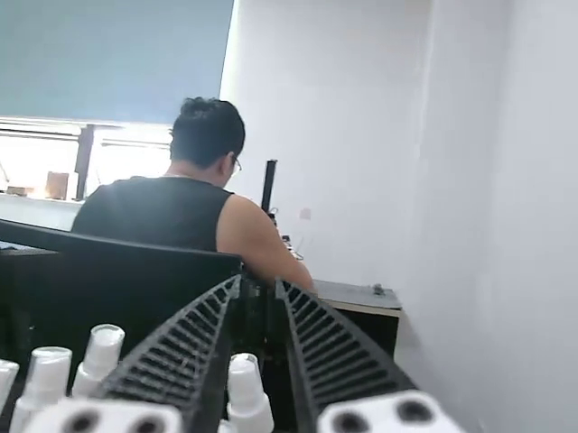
range to the surface at (214, 170) (centimeters): 103
farthest of the surface at (500, 142) and the surface at (107, 23): surface at (107, 23)
camera-to-surface at (37, 274) distance (centimeters): 69
range to the surface at (518, 355) (centimeters): 114
